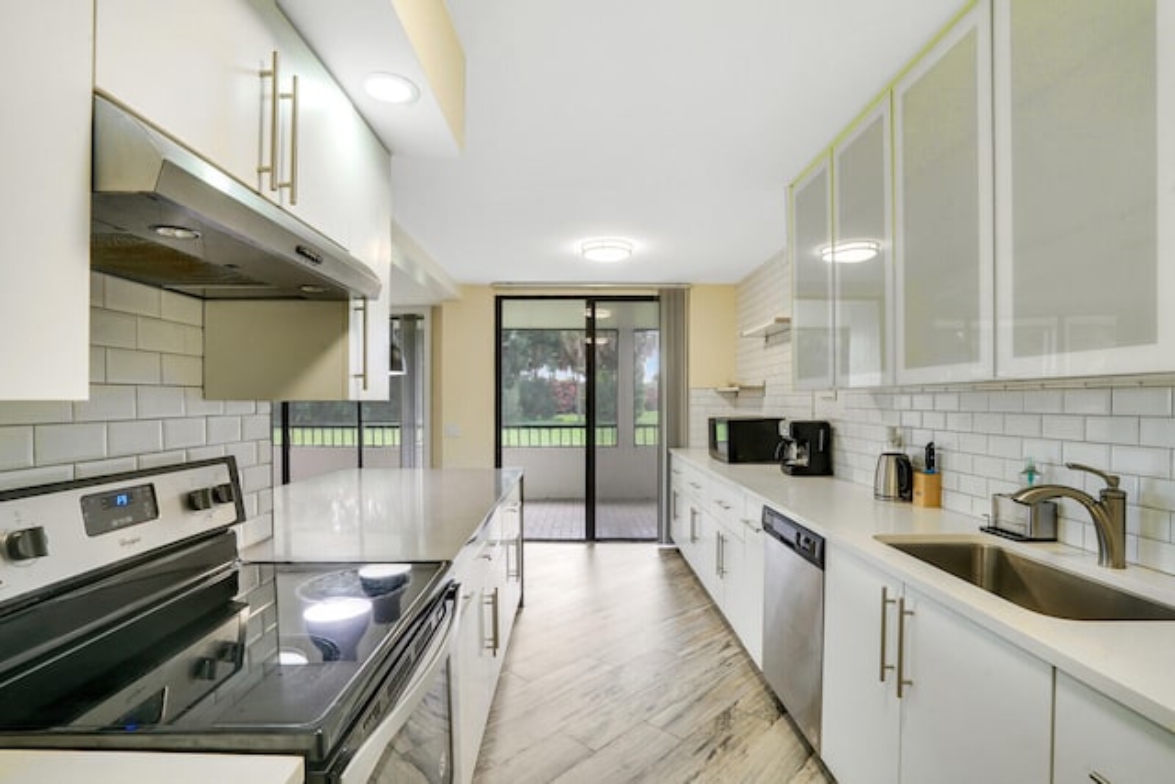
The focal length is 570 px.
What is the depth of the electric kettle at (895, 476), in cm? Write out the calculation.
Endpoints: (893, 451), (893, 500)
True span ≈ 21.0 cm
Span in pixels = 500 - 451 = 49 px
Distance = focal length · true span / span in pixels = 570 · 21.0 / 49 = 244.3 cm
